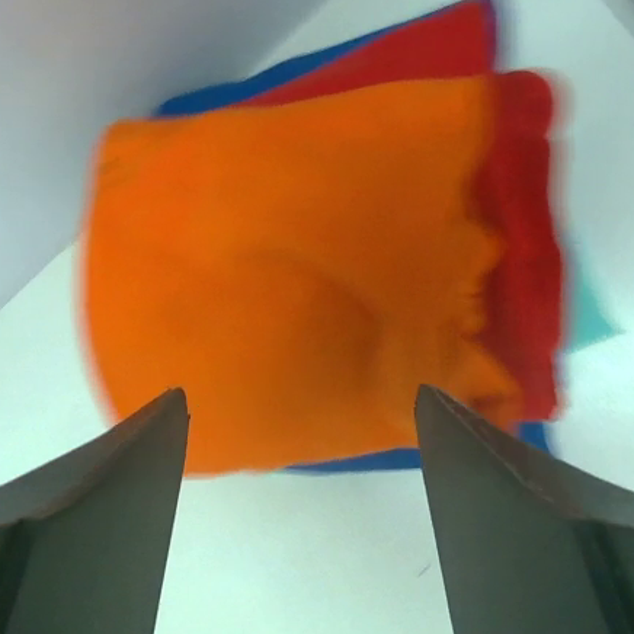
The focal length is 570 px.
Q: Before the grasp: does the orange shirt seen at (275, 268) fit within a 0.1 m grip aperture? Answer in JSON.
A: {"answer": false}
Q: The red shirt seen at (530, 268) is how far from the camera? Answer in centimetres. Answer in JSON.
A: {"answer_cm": 25}
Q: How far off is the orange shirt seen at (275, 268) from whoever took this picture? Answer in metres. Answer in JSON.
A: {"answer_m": 0.27}
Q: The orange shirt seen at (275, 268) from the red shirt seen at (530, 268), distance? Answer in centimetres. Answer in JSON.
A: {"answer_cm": 11}
